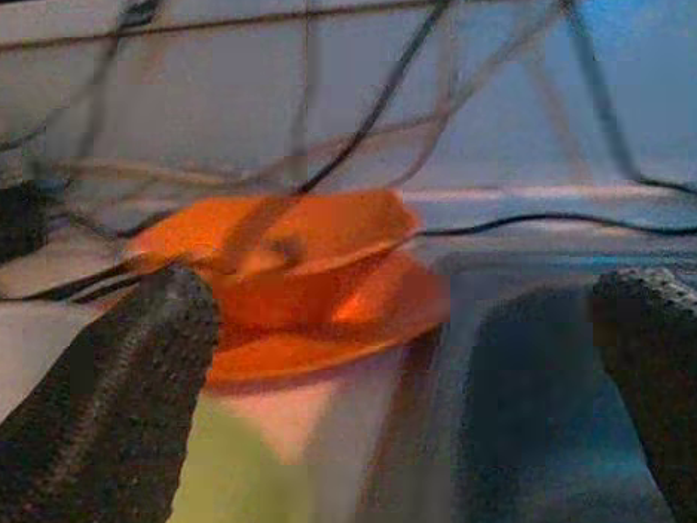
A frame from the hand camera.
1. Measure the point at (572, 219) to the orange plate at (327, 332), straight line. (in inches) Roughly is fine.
About 10 inches
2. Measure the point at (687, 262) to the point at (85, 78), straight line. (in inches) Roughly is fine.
About 21 inches
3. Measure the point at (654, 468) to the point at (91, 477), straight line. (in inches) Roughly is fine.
About 3 inches
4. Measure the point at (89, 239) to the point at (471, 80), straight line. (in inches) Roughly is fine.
About 15 inches
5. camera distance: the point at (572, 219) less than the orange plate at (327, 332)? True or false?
False
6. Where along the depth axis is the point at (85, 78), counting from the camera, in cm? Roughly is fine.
About 57 centimetres
